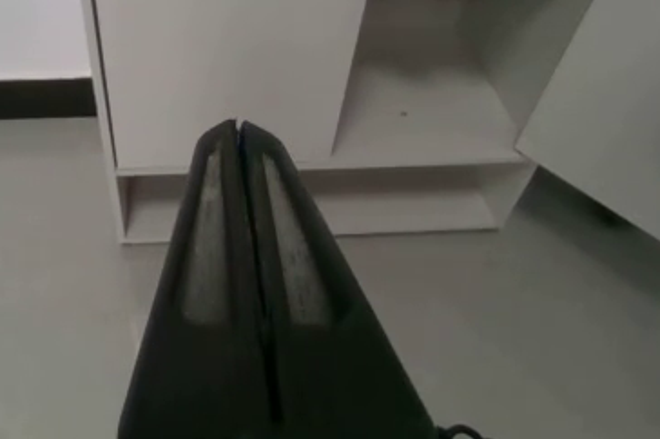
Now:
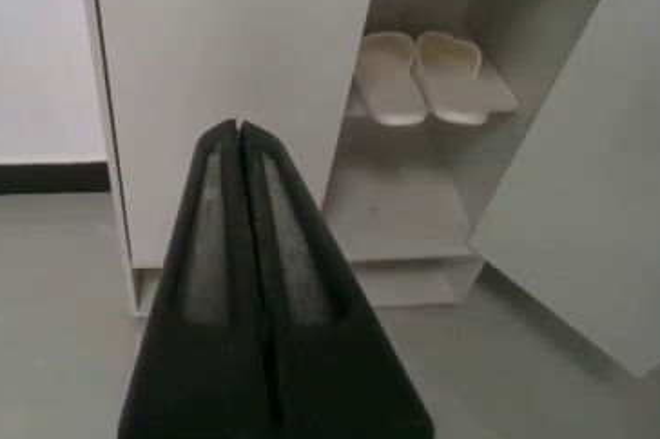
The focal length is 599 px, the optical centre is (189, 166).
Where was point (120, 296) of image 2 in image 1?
[107, 221]
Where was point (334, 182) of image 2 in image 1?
[354, 86]
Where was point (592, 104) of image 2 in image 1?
out of view
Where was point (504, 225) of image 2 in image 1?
[564, 114]
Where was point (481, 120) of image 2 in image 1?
out of view
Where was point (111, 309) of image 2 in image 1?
[96, 237]
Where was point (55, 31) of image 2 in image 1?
out of view
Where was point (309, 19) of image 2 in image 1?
out of view
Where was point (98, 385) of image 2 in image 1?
[80, 319]
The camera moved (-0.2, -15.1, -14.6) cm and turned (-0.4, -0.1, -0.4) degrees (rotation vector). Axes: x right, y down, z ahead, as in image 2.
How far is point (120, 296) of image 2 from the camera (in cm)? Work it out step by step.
Match in image 1: (107, 221)
Lens distortion: small
With the camera's turn undone = (107, 221) rotated by (0.4, 0.1, 0.4) degrees = (108, 216)
Disparity in y = 216 - 296 = -80 px
Pixels from centre = 216 - 166 = 50 px
Depth = (focal length * move down - pixels from centre * move ahead) / disparity = (599 * (-15.1) - 50 * (-14.6)) / (-80) = (-9044.9 - (-730)) / (-80) = -8314.9 / (-80) = 103.9 cm
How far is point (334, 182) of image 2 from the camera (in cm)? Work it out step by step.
Match in image 1: (354, 86)
Lens distortion: small
With the camera's turn undone = (354, 86) rotated by (0.4, 0.1, 0.4) degrees = (356, 83)
Disparity in y = 83 - 182 = -99 px
Pixels from centre = 83 - 166 = -83 px
Depth = (focal length * move down - pixels from centre * move ahead) / disparity = (599 * (-15.1) - (-83) * (-14.6)) / (-99) = (-9044.9 - 1211.8) / (-99) = -10256.7 / (-99) = 103.6 cm
